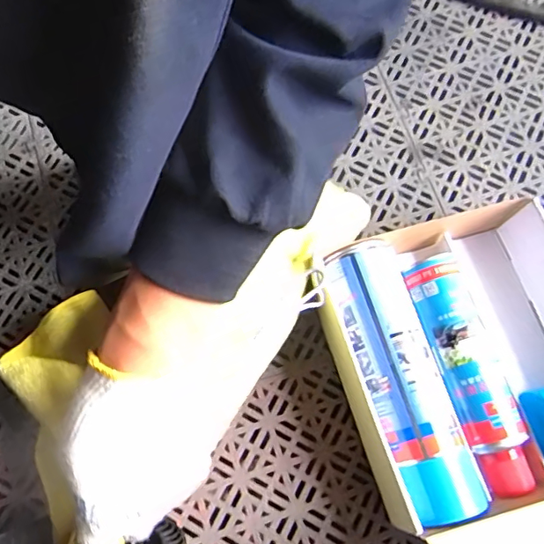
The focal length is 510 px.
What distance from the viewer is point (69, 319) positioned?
17.57 inches

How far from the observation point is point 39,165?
55.0cm

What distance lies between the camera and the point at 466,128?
0.589m

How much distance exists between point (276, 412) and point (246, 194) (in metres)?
0.280

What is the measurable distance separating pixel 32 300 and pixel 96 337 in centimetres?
11.1

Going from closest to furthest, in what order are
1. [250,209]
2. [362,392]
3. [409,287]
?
[250,209] → [362,392] → [409,287]

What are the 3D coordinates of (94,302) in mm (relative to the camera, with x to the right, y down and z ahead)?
(-164, 28, 459)

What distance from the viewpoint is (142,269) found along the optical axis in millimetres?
288

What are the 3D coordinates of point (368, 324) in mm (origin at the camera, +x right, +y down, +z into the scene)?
(82, 45, 444)

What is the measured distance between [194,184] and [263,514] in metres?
0.321

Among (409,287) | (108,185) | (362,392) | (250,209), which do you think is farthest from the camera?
(409,287)

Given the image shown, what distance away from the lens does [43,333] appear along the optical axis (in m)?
0.448

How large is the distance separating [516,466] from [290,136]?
36.0 cm

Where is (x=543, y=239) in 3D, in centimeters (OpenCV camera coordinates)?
(24.3, -2.8, 48.1)

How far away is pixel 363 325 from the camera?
446mm

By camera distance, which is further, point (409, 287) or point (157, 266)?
point (409, 287)

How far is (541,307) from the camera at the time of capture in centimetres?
51.0

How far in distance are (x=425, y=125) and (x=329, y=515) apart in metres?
0.420

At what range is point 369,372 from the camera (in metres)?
0.439

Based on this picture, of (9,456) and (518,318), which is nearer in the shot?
(9,456)

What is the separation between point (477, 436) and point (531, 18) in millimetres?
500

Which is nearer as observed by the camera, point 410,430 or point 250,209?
point 250,209

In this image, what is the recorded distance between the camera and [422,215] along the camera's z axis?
55.2cm
